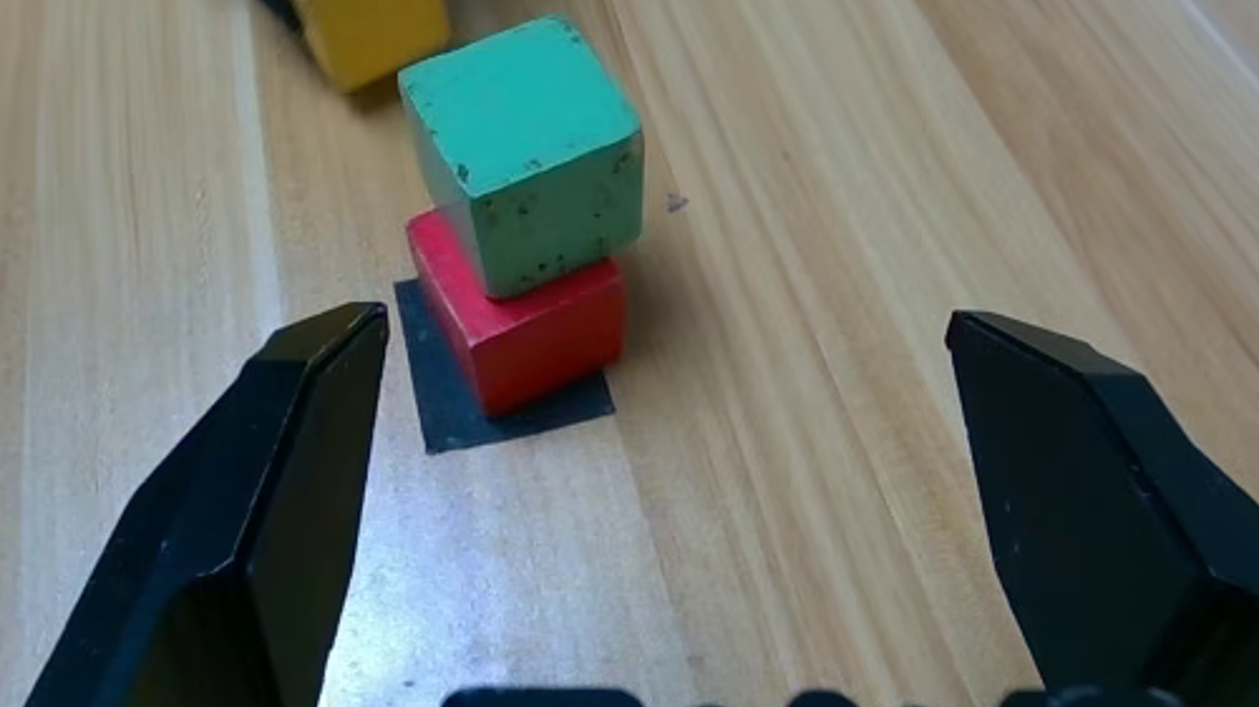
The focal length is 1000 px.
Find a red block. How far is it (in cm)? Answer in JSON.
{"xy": [525, 345], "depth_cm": 23.6}
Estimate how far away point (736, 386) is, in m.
0.259
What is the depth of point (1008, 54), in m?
0.325
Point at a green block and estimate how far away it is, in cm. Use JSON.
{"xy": [530, 137], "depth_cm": 20.5}
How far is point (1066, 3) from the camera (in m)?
0.337
